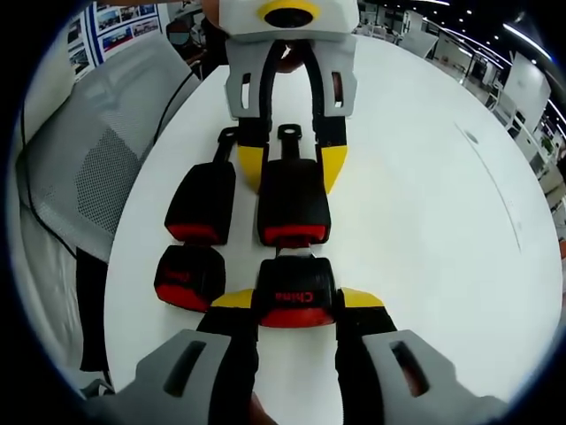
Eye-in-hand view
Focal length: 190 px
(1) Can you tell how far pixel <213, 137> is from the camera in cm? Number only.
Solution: 23.0
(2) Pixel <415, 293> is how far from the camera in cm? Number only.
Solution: 12.6
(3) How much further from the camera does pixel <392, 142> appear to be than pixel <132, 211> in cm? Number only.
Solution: 5.2
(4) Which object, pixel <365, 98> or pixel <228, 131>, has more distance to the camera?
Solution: pixel <365, 98>
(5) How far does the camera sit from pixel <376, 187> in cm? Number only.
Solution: 18.3
